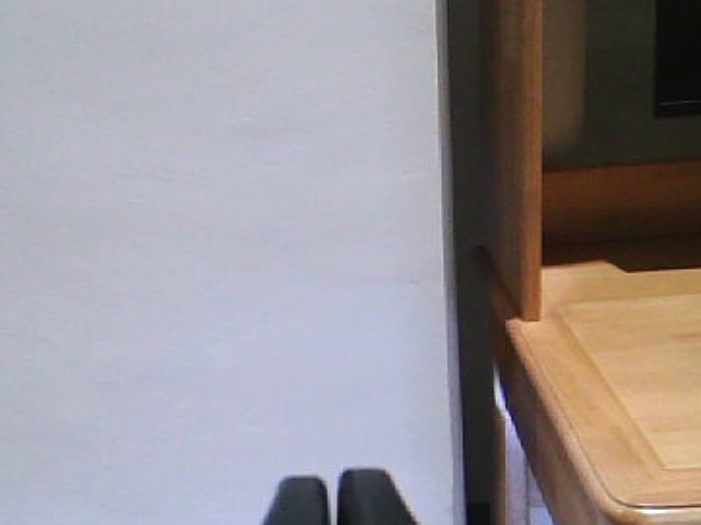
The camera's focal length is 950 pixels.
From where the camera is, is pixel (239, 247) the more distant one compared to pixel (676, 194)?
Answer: no
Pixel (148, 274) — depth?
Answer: The distance between the lens and pixel (148, 274) is 81.1 cm.
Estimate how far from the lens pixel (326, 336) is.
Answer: The camera sees pixel (326, 336) at a depth of 82.9 cm.
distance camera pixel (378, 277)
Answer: In this image, the depth of pixel (378, 277) is roughly 81.3 cm.
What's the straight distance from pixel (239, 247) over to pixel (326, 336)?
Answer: The segment joining pixel (239, 247) and pixel (326, 336) has a length of 10.9 cm.
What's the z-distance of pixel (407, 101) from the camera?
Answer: The camera is separated from pixel (407, 101) by 77.0 cm.
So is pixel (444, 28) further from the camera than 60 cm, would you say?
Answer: yes
